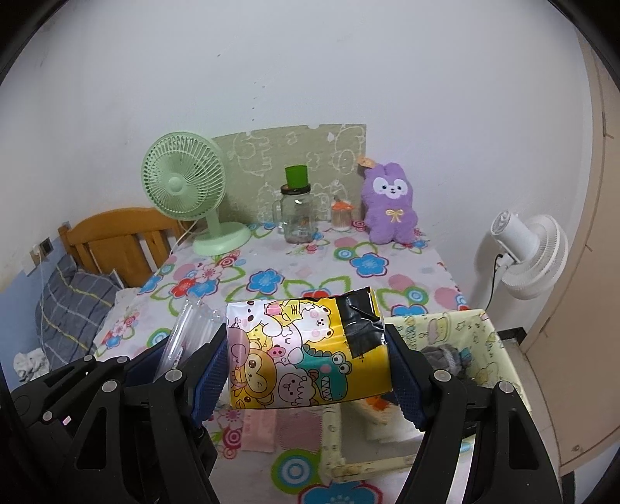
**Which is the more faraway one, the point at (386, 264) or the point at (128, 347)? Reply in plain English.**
Comparing the point at (128, 347) and the point at (386, 264), the more distant object is the point at (386, 264).

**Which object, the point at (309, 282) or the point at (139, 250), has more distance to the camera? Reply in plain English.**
Checking the point at (309, 282) against the point at (139, 250), the farther from the camera turns out to be the point at (139, 250).

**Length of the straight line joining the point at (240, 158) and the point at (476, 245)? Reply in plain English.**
The point at (240, 158) and the point at (476, 245) are 82.4 cm apart.

